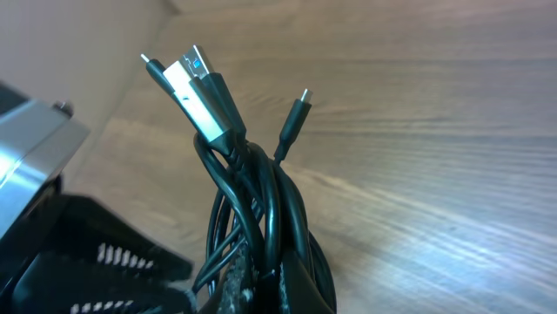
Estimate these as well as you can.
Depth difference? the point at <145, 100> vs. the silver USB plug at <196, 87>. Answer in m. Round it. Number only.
0.67

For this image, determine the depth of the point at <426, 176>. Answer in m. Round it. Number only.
0.36

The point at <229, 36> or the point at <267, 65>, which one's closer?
point at <267, 65>

